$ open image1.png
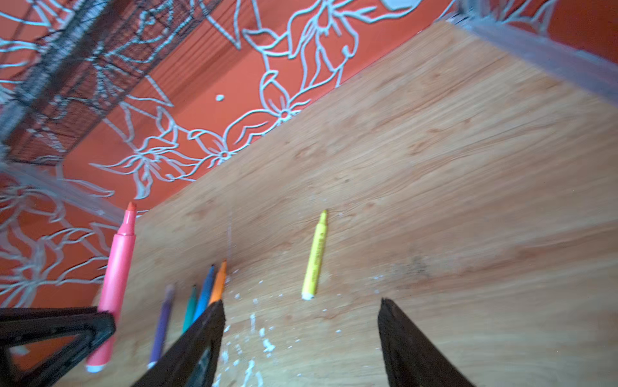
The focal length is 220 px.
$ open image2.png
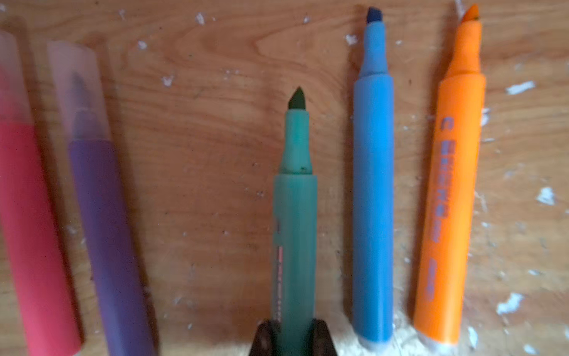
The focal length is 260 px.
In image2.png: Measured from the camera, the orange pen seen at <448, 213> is 4 inches away.
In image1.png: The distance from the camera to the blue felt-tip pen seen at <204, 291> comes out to 15 inches.
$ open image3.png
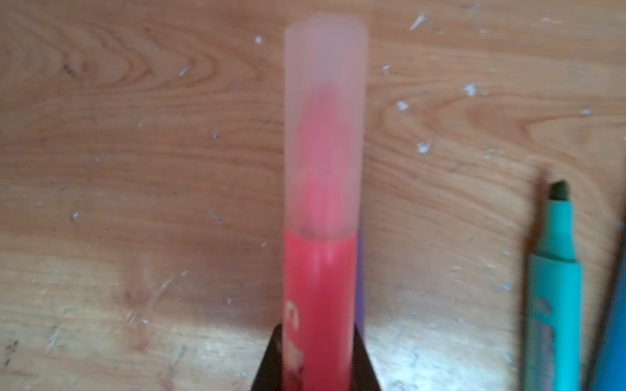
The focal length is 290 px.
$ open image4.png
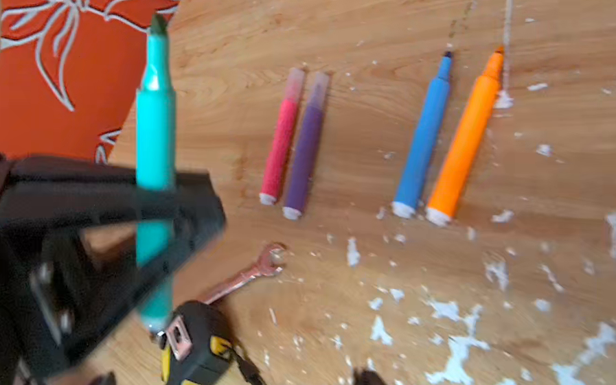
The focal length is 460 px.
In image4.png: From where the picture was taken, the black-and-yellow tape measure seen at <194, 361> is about 14 inches away.
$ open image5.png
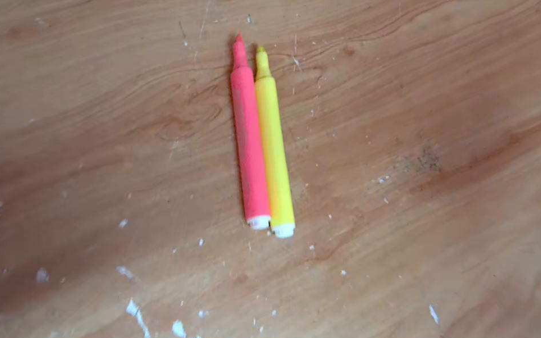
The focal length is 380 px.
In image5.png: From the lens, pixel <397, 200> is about 11 inches away.
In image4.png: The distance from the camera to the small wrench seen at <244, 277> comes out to 16 inches.
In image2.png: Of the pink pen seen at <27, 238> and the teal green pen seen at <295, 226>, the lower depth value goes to the teal green pen.
